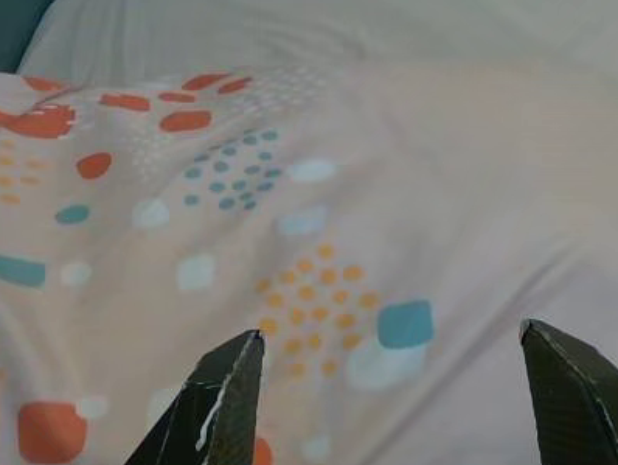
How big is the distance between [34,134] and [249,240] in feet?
0.459

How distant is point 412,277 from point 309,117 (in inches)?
4.64

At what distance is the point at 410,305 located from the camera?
274mm

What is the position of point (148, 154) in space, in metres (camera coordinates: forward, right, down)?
(0.332, -0.082, -0.040)

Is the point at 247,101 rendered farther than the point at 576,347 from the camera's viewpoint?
Yes

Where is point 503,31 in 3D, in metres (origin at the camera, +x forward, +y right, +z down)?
(0.699, 0.218, -0.224)

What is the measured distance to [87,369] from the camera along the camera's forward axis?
258 mm

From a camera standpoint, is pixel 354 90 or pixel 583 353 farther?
pixel 354 90

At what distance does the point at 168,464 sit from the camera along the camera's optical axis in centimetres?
7.9

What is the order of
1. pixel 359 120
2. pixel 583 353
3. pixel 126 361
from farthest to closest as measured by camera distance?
pixel 359 120 > pixel 126 361 > pixel 583 353

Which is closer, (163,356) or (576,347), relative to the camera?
(576,347)

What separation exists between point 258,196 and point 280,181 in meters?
0.015

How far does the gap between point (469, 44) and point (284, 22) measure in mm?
216

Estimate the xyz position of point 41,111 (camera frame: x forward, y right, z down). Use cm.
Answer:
(35.8, -14.7, -6.7)

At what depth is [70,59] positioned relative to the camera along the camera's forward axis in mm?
706

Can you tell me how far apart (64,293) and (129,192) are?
0.202ft

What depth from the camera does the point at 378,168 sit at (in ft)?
1.052

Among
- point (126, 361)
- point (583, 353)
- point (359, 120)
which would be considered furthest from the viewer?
point (359, 120)

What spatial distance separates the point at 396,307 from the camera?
27.4cm

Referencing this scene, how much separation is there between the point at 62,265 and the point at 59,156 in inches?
3.04

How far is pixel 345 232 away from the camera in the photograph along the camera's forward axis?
0.961ft

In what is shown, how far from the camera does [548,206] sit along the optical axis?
0.302 meters

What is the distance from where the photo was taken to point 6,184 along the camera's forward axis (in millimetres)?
309
